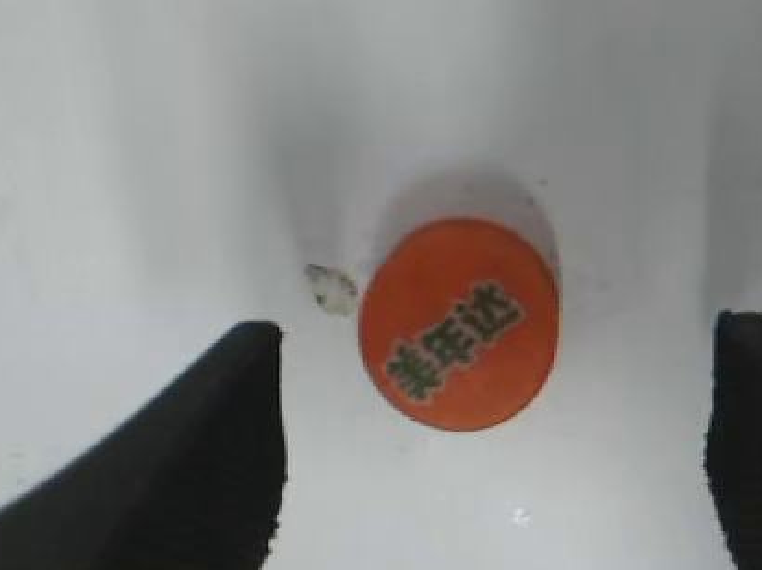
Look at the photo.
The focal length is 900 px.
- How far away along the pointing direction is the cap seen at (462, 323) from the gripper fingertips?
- The cap seen at (462, 323) is 0.7 centimeters ahead.
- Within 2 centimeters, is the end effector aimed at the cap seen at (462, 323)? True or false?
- true
